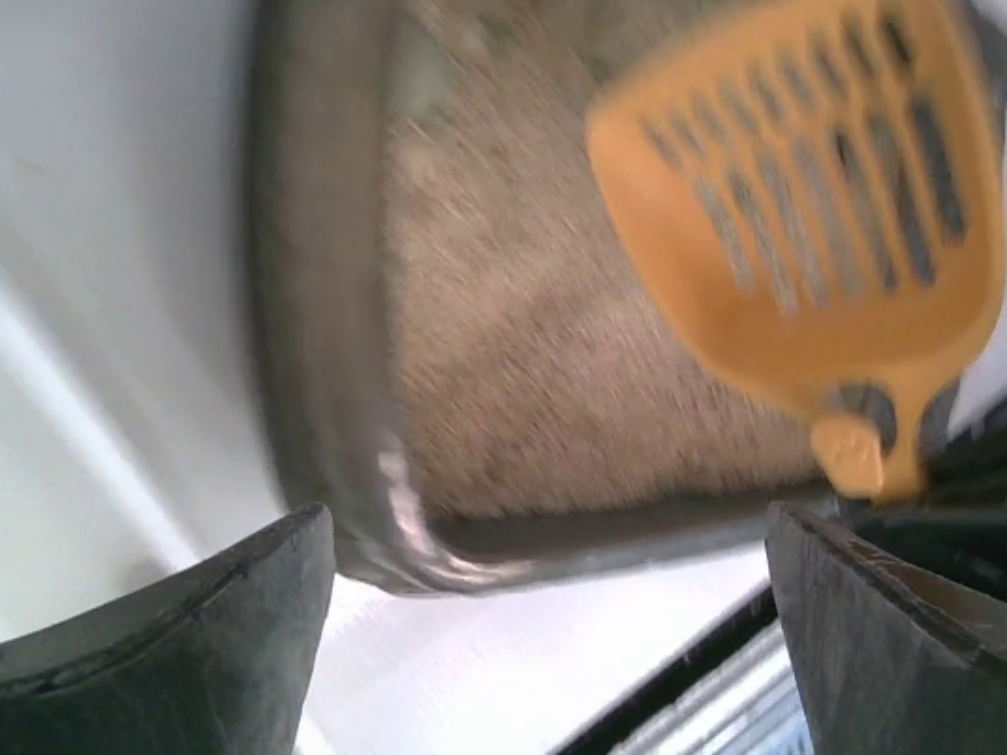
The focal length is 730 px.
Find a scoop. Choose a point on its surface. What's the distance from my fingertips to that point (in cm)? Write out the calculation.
Where the fingertips would meet: at (549, 521), depth ≈ 14.9 cm
Scoop: at (799, 164), depth ≈ 19.6 cm
Forward = object depth - fingertip depth = 19.6 - 14.9 = 4.7 cm
Right of the fingertips ≈ 6.7 cm
Down from the fingertips ≈ -9.0 cm
Straight-line distance = sqrt(forward^2 + right^2 + down^2) = sqrt(4.7^2 + 6.7^2 + (-9.0)^2) = 12.2 cm
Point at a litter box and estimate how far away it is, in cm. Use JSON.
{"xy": [325, 29], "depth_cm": 20.6}
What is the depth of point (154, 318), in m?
0.274
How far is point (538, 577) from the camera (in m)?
0.288
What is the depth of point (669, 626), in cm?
43.6
